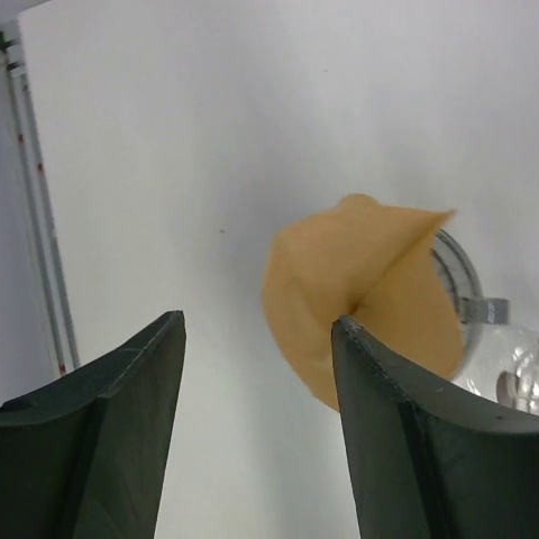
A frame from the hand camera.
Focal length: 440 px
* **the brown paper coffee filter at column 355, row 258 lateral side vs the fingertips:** right
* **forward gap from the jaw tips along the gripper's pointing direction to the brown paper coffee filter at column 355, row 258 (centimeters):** 7
